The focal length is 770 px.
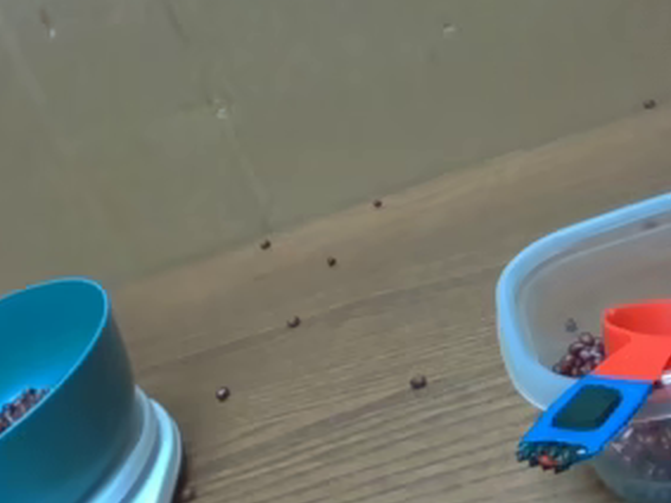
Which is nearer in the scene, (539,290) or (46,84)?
(539,290)

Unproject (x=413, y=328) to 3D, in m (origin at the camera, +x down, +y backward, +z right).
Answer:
(0.045, -0.458, 0.046)

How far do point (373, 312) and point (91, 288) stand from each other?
173 millimetres

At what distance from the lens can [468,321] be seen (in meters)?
0.444

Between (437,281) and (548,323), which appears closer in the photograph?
(548,323)

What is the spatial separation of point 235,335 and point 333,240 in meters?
0.117

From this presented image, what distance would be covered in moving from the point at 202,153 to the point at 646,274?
39.4 centimetres

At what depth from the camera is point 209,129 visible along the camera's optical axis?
2.049 feet

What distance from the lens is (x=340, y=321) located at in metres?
0.496

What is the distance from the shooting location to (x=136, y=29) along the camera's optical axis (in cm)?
58.9

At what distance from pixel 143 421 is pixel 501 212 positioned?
278mm

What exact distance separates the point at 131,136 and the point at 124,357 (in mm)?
290

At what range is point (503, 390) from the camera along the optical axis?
0.384m

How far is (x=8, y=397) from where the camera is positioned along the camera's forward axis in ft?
1.505

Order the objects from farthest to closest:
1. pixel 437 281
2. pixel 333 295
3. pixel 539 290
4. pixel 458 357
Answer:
pixel 333 295
pixel 437 281
pixel 458 357
pixel 539 290

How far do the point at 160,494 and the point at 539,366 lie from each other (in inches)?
8.22

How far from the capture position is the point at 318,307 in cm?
52.2

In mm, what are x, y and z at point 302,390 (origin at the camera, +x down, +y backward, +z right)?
(80, -448, -19)

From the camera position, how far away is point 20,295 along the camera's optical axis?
17.69 inches

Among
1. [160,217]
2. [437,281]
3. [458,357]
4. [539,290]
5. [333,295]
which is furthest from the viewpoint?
[160,217]

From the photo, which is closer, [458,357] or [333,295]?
[458,357]

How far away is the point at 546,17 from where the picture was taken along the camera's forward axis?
564 millimetres

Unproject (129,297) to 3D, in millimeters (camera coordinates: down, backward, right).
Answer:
(39, -656, -176)
